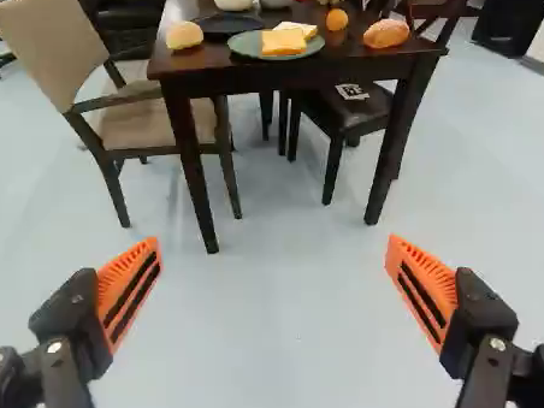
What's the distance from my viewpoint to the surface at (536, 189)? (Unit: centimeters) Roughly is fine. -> The z-distance from the camera to the surface at (536, 189) is 143 centimeters.
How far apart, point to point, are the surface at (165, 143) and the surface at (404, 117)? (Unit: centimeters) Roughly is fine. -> In the real scene, the surface at (165, 143) and the surface at (404, 117) are separated by 82 centimeters, point to point.
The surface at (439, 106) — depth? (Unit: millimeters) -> The distance between the lens and the surface at (439, 106) is 2072 millimeters.
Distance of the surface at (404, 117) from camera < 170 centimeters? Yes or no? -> Yes
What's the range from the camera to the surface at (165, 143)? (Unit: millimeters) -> The surface at (165, 143) appears at a camera distance of 1011 millimeters.
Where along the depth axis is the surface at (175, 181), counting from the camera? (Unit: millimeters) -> In this image, the depth of the surface at (175, 181) is roughly 1471 millimeters.
